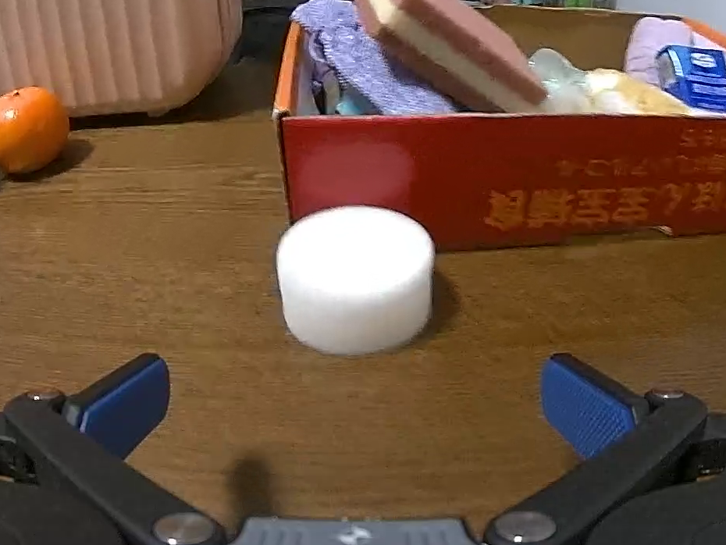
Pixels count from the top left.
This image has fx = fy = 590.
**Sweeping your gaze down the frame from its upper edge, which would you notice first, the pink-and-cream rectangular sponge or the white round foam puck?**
the pink-and-cream rectangular sponge

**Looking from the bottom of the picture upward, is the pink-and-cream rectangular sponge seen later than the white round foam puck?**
yes

